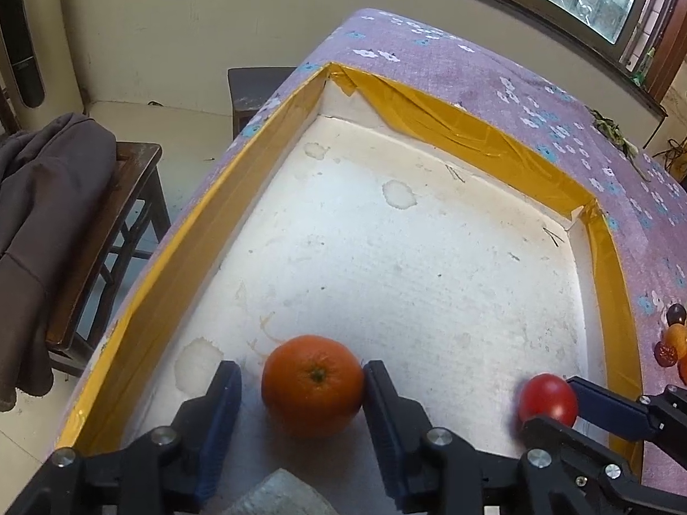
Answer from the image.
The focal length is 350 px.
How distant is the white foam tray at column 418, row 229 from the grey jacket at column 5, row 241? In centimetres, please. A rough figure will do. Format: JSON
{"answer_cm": 53}
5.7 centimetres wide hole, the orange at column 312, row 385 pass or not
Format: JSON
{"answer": true}
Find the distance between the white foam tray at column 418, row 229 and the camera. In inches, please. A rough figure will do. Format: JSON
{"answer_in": 7}
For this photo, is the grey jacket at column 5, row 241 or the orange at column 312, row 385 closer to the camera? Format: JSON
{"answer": "orange"}
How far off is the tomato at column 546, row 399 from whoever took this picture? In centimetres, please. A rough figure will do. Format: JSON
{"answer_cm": 12}
